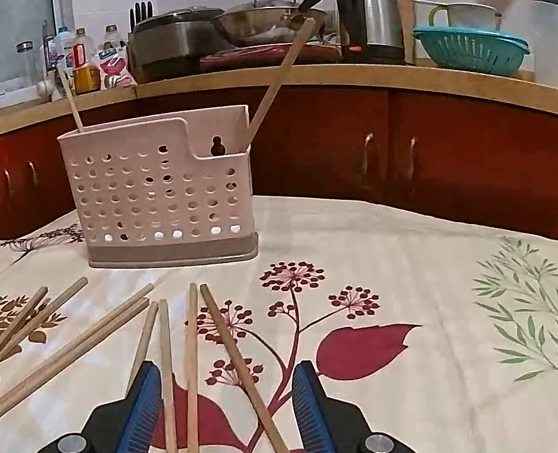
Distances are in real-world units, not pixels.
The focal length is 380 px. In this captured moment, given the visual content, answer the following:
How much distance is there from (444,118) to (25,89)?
4.613 ft

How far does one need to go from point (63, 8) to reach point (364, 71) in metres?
1.421

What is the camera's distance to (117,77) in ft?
3.800

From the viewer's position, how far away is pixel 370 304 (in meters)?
0.304

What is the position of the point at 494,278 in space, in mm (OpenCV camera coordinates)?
(213, 44, 331)

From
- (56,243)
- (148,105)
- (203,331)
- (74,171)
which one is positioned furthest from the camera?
(148,105)

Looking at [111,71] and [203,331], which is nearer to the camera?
[203,331]

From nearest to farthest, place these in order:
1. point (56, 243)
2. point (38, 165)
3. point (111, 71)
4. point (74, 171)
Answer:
point (74, 171), point (56, 243), point (38, 165), point (111, 71)

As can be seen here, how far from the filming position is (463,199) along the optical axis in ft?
1.957

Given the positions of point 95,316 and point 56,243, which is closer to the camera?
point 95,316

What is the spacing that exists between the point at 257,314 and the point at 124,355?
0.356 feet

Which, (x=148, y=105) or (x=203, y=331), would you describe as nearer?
(x=203, y=331)

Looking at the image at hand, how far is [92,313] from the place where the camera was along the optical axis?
0.988ft

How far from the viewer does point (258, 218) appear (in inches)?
19.90

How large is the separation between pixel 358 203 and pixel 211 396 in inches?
16.12

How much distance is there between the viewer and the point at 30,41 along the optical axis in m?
1.175

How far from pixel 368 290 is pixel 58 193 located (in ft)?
2.758

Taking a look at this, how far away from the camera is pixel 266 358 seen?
0.817 ft

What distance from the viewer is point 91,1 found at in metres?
1.306

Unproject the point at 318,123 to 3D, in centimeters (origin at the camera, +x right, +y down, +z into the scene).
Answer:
(7.7, -19.4, 70.2)

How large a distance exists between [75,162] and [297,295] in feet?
0.813

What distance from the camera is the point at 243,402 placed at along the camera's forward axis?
0.697 ft

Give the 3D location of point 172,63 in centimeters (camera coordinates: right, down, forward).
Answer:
(-30.8, -50.7, 106.7)
